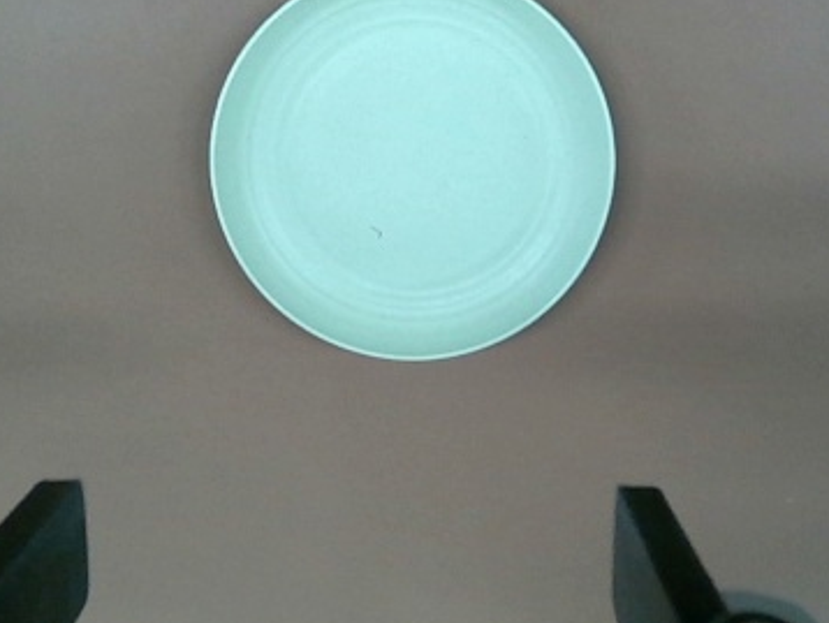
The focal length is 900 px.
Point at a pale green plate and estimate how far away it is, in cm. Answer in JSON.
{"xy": [415, 128], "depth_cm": 51.5}
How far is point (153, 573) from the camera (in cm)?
57.7
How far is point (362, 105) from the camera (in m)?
0.514
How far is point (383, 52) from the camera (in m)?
0.508
